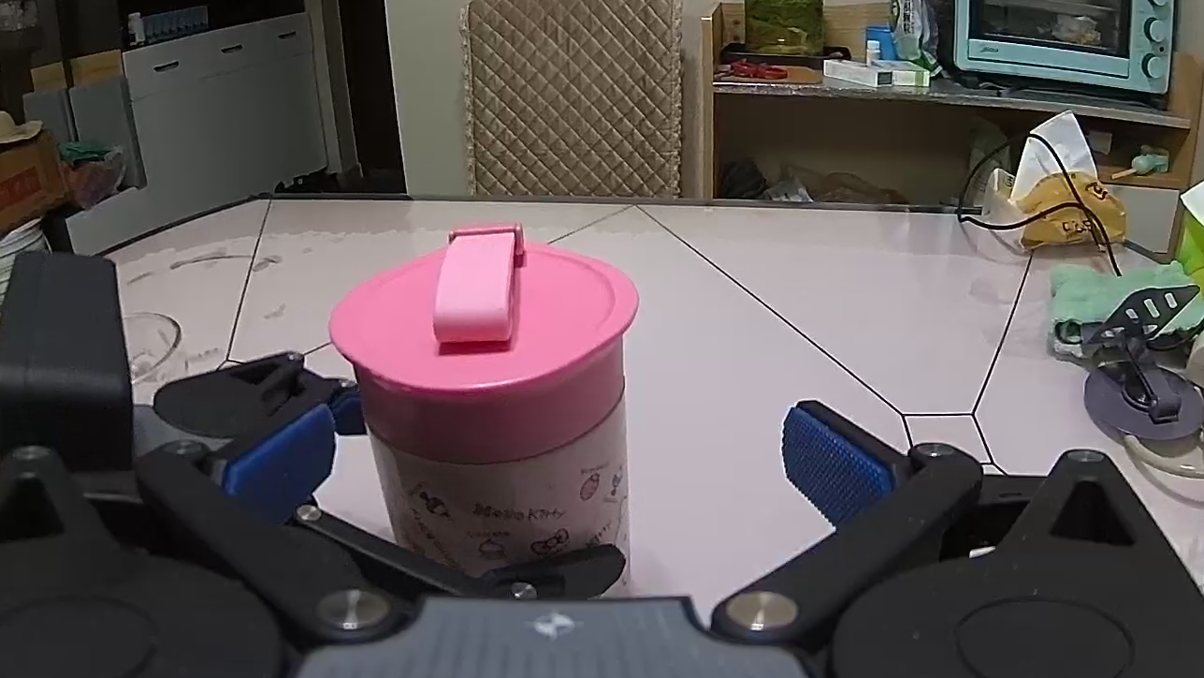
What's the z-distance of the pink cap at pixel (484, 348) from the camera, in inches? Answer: 7.2 inches
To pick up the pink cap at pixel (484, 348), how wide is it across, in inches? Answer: 3.4 inches
